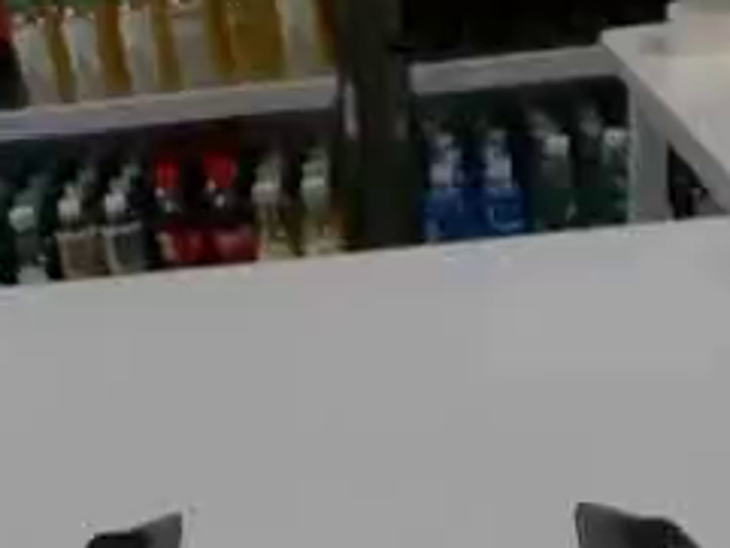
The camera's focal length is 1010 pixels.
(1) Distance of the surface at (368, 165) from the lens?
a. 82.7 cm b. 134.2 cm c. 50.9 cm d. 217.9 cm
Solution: b
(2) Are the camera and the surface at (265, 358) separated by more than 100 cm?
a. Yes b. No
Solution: b
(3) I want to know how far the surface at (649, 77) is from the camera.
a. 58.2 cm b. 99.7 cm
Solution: b
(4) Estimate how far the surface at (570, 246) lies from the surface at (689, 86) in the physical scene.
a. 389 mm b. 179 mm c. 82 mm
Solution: a
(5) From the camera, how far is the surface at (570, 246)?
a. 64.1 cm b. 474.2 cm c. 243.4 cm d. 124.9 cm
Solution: a
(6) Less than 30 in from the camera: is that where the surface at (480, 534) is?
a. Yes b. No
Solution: a
